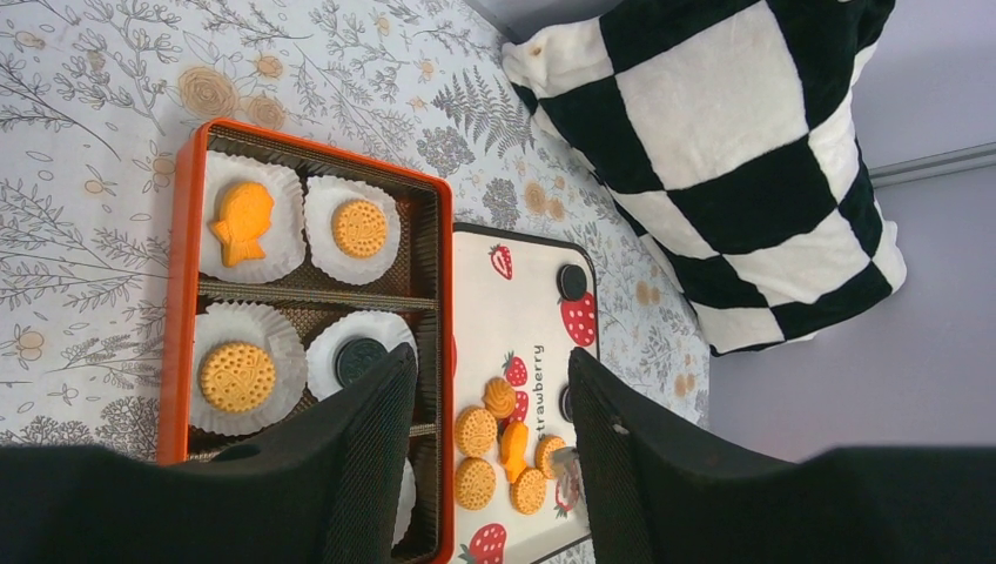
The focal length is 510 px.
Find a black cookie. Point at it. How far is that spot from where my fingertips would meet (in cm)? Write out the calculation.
Where the fingertips would meet: pixel (493, 351), depth: about 14.9 cm
Black cookie: pixel (361, 353), depth: about 41.2 cm
Ahead = object depth - fingertip depth = 41.2 - 14.9 = 26.3 cm
Right of the fingertips: about -11.2 cm
Down from the fingertips: about 3.5 cm
Distance = sqrt(ahead^2 + right^2 + down^2) = sqrt(26.3^2 + (-11.2)^2 + 3.5^2) = 28.8 cm
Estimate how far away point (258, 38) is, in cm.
39.4
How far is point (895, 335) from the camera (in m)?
0.786
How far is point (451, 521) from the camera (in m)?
0.408
